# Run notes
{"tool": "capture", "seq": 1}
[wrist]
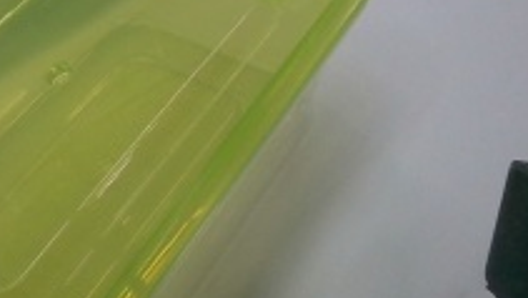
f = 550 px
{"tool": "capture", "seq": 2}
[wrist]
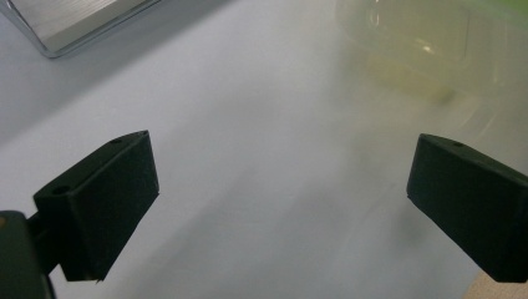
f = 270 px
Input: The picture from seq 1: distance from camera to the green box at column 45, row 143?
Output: About 7.0 in.
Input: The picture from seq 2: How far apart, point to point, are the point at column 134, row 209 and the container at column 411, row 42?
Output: roughly 7.2 in
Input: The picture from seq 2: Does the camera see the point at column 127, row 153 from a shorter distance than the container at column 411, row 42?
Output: Yes.
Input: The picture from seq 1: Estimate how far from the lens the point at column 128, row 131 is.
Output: Its depth is about 7.1 in.
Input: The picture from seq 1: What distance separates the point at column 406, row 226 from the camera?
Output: Depth: 6.2 in.
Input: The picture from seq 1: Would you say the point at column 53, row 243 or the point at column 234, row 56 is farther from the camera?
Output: The farther one is the point at column 234, row 56.
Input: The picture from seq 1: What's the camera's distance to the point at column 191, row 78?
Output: 7.6 in.
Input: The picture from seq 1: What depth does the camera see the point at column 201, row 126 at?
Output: 7.1 in, roughly.
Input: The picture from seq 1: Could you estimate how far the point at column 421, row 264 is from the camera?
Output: I'd say 6.0 in.
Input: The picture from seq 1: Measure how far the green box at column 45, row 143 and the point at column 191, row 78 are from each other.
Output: approx 2.2 in
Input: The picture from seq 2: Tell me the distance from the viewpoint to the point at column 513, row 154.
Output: It's roughly 5.2 in from the lens.
